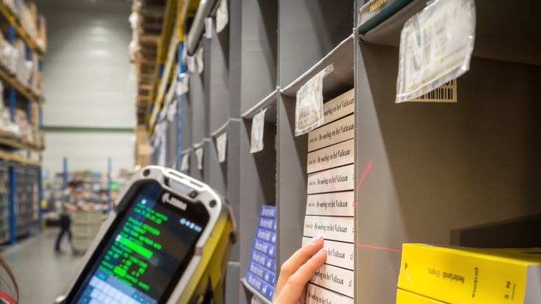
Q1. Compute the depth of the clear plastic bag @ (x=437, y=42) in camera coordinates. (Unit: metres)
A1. About 0.739 metres

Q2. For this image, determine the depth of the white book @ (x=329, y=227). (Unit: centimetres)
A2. About 107.0 centimetres

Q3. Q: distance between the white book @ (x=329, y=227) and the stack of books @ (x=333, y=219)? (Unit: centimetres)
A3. About 1.6 centimetres

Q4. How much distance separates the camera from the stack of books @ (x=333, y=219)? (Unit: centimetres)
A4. About 106.1 centimetres

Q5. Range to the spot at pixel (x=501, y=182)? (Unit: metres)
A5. About 1.012 metres

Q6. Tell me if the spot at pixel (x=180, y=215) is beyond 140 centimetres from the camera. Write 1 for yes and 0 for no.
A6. 0

